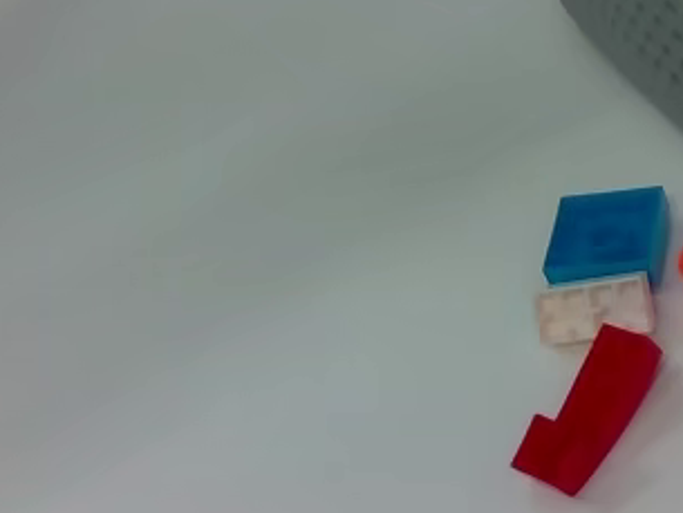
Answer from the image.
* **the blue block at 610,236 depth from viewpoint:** 39.5 centimeters
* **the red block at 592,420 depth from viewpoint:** 35.4 centimeters
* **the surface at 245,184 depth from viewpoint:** 50.4 centimeters
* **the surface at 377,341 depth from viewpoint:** 41.9 centimeters
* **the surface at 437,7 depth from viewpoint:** 53.3 centimeters
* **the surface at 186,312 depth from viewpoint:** 46.6 centimeters
